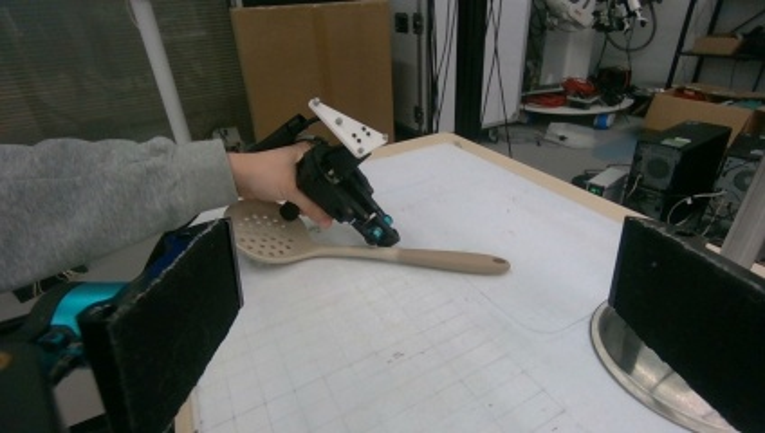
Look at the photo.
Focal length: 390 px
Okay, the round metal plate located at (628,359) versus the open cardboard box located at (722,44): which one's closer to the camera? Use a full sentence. In this photo, of the round metal plate located at (628,359) and the open cardboard box located at (722,44), the one closer to the camera is the round metal plate.
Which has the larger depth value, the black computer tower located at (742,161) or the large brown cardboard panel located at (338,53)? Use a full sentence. Of the pair the black computer tower located at (742,161) and the large brown cardboard panel located at (338,53), the one farther out is the large brown cardboard panel.
